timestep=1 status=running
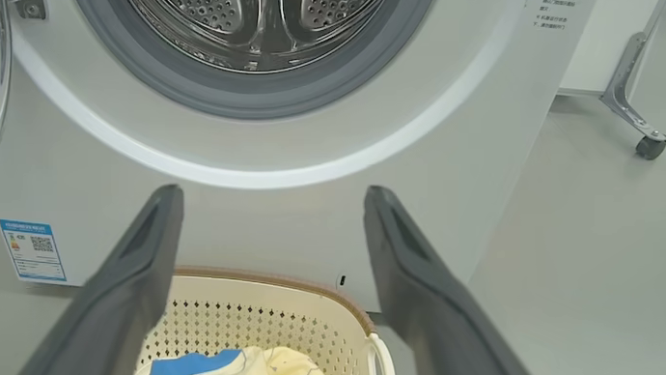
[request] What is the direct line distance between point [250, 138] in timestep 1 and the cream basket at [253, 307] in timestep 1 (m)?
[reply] 0.192 m
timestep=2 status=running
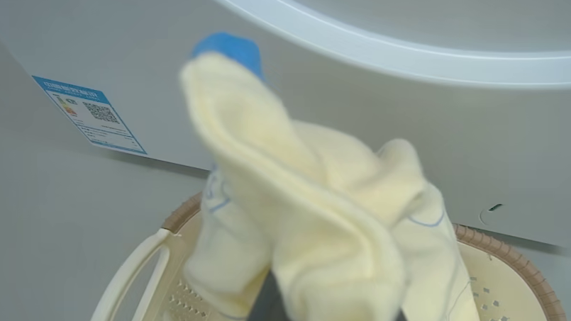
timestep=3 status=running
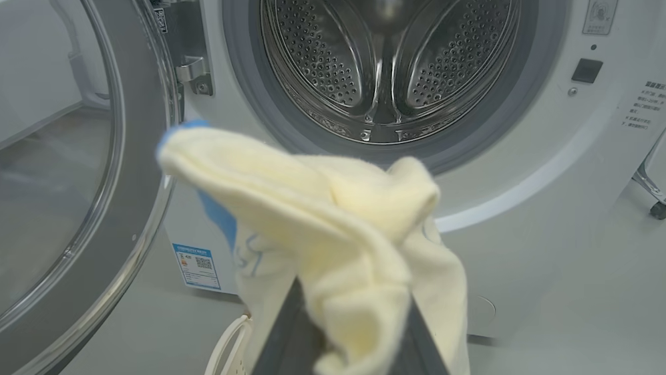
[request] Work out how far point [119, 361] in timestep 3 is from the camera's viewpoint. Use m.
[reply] 0.511 m
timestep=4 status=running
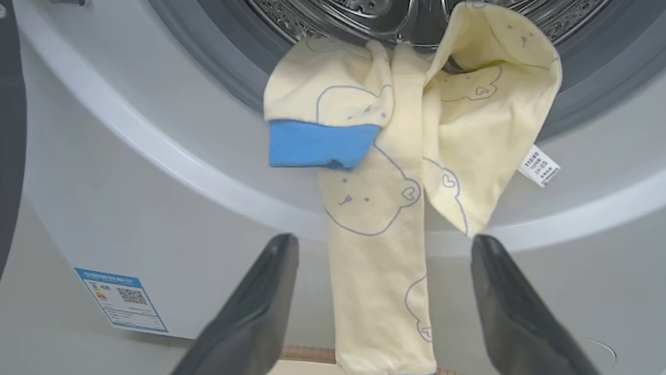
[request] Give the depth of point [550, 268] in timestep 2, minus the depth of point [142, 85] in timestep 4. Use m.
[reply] 0.069 m
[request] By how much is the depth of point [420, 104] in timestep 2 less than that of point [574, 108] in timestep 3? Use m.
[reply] 0.103 m
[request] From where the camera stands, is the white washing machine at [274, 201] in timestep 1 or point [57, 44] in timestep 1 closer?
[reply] point [57, 44] in timestep 1
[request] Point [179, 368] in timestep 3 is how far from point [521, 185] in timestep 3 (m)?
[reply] 0.549 m
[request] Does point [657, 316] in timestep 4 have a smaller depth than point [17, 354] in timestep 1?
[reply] yes
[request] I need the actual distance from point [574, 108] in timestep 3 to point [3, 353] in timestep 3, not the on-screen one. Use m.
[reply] 0.487 m
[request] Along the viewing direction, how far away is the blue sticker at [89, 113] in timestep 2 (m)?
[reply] 0.346 m
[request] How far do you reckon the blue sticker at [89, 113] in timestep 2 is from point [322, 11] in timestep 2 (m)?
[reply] 0.252 m
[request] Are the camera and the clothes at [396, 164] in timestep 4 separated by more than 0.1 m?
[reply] yes
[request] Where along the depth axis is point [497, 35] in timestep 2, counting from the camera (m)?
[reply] 0.183 m
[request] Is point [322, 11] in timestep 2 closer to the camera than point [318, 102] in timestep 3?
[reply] yes
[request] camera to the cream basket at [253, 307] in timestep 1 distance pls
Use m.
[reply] 0.546 m
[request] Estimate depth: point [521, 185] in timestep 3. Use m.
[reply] 0.376 m
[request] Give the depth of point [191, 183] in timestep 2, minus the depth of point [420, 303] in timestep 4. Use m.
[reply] 0.090 m
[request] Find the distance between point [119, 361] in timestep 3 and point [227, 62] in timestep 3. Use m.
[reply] 0.483 m
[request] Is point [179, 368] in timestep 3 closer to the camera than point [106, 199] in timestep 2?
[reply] no
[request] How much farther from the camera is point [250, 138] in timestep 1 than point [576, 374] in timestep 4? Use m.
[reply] 0.426 m
